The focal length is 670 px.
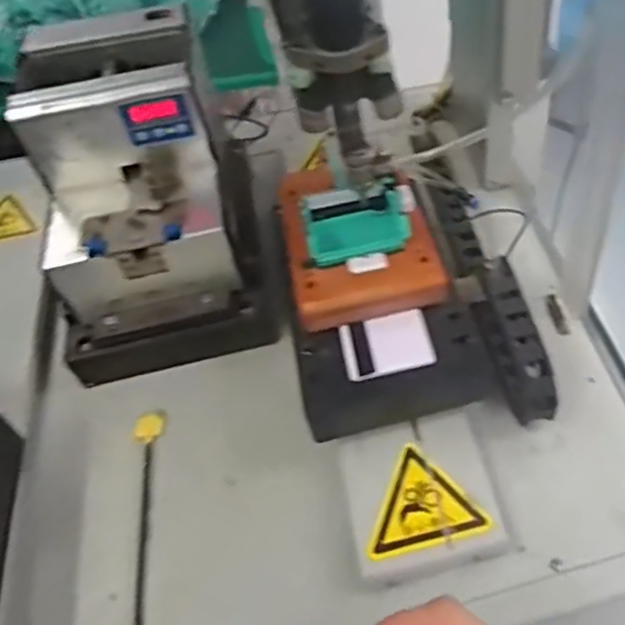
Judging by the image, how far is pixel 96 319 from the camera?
1.763 ft

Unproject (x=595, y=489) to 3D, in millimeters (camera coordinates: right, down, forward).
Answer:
(190, 119, 438)

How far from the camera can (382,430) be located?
0.462m

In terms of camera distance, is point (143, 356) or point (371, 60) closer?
point (371, 60)

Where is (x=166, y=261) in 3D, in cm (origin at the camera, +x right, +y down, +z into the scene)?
(-10.0, -3.8, 50.2)

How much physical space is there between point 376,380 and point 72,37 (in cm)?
34.8

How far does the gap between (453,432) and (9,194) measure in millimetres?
492

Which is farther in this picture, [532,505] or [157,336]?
[157,336]

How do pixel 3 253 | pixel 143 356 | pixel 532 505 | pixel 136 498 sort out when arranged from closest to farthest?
pixel 532 505, pixel 136 498, pixel 143 356, pixel 3 253

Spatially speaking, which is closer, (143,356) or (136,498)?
(136,498)

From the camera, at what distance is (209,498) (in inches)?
19.20

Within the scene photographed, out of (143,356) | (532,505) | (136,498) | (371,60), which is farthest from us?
(143,356)

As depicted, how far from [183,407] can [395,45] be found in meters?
0.426

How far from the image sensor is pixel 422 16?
2.219ft

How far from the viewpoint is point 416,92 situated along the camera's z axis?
0.710 metres

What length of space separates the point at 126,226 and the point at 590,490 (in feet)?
1.211

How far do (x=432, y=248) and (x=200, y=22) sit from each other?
90.4 centimetres

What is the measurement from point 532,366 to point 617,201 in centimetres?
219.4

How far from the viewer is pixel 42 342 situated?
0.590 metres

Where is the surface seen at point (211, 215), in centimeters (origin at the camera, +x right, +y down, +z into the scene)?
(-7.1, -7.2, 50.8)

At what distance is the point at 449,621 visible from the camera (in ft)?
0.947

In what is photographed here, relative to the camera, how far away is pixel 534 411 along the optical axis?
0.443 m

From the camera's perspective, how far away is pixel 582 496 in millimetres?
436
